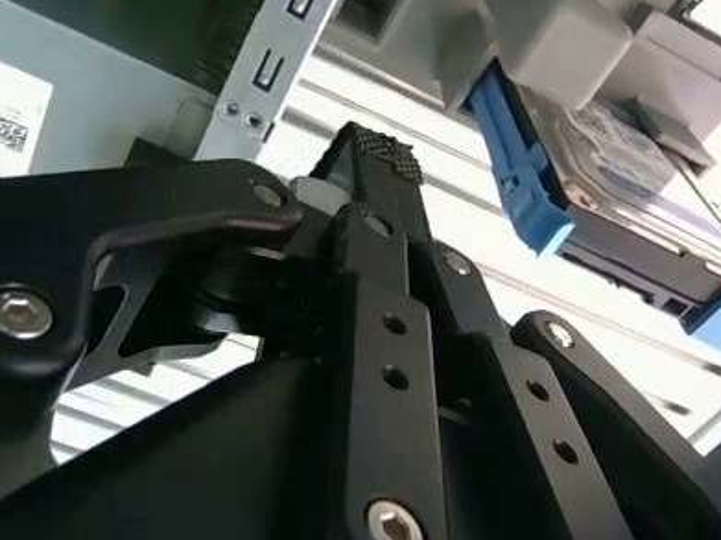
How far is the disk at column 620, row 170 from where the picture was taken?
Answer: Around 28.0 cm.
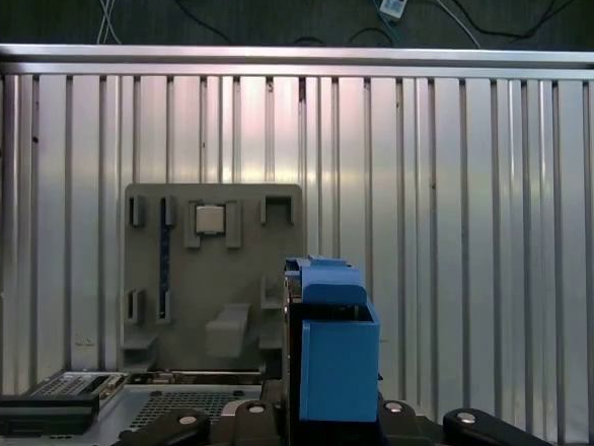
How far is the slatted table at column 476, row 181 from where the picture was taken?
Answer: Around 50.1 cm.
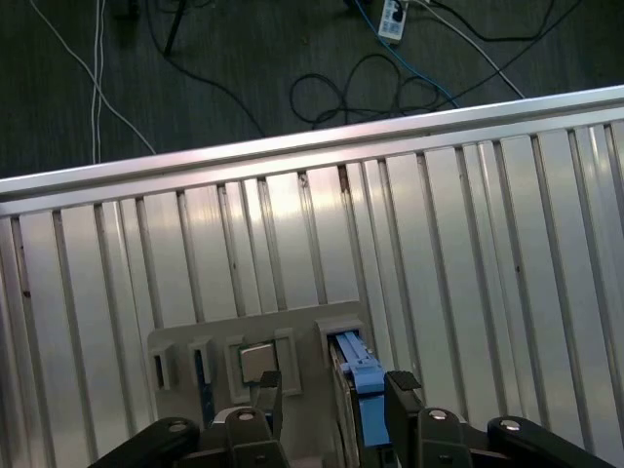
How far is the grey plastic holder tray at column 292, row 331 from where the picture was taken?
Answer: Around 36.1 cm.
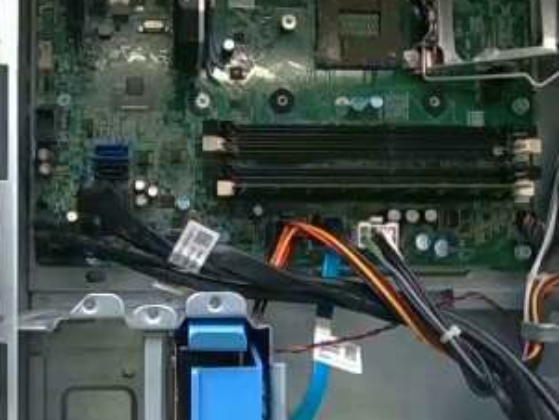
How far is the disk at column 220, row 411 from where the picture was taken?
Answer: Around 20.8 cm.
